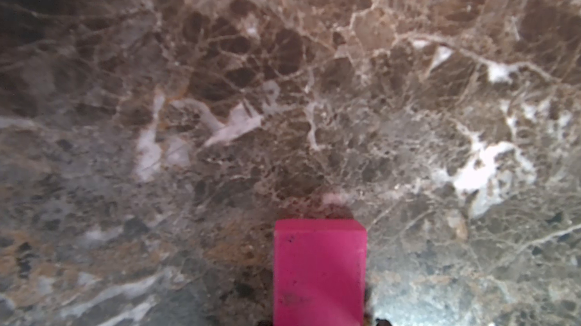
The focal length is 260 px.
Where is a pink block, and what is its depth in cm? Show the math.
Pixel: (320, 248)
Endpoints: (273, 319), (362, 320)
Span in the image = sqrt((362 - 273)^2 + (320 - 319)^2) = 89 px
True span ≈ 2.8 cm
Distance from the camera = focal length * true span / span in the image = 260 * 2.8 / 89 = 8.2 cm
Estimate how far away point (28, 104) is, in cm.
8.1
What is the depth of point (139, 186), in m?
0.087
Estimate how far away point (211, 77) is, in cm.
8.5
